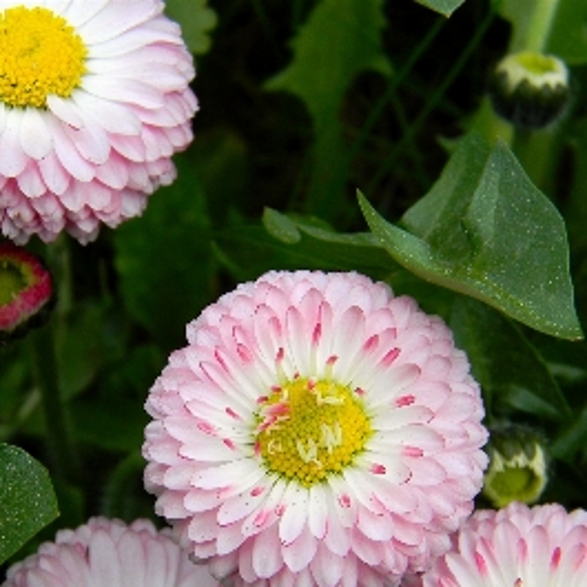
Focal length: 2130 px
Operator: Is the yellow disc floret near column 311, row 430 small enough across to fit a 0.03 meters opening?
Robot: Yes.
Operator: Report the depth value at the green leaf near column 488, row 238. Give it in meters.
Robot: 0.244 meters.
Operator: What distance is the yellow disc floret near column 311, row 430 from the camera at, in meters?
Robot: 0.245 meters.
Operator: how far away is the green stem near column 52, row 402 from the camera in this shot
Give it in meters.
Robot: 0.298 meters.
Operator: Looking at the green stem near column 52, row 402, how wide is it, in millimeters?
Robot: 3 millimeters.
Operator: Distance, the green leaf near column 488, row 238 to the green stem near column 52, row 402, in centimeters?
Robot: 8.0 centimeters.
